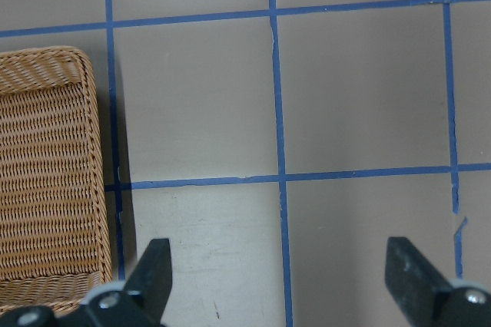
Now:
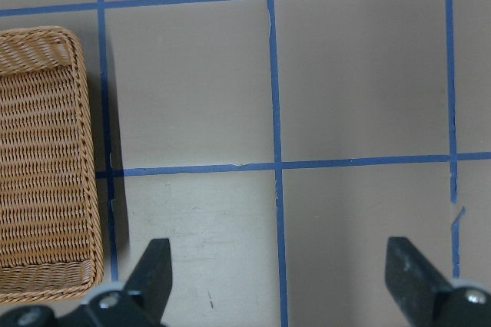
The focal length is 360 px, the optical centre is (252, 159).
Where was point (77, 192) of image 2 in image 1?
[87, 205]
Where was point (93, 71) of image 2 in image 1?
[102, 88]
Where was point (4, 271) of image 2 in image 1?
[15, 283]
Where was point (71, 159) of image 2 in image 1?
[81, 173]
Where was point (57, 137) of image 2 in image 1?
[67, 151]
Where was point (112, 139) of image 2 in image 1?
[120, 153]
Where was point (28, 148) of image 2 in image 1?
[39, 162]
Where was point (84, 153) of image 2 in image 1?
[94, 167]
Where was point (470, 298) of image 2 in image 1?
on the gripper
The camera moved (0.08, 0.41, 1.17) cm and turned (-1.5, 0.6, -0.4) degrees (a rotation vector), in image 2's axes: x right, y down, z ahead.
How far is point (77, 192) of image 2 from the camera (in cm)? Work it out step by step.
In image 1: (87, 205)
Lens distortion: small
With the camera's turn undone = (87, 205) rotated by (1.5, -0.6, 0.4) degrees = (83, 194)
Parallax in x = 83 - 77 = 6 px, too small to triangulate
Estimated depth ~ 49.3 cm
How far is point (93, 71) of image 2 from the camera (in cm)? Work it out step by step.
In image 1: (102, 88)
Lens distortion: small
With the camera's turn undone = (102, 88) rotated by (1.5, -0.6, 0.4) degrees = (97, 77)
Parallax in y = 77 - 71 = 6 px, too small to triangulate
Estimated depth ~ 49.8 cm
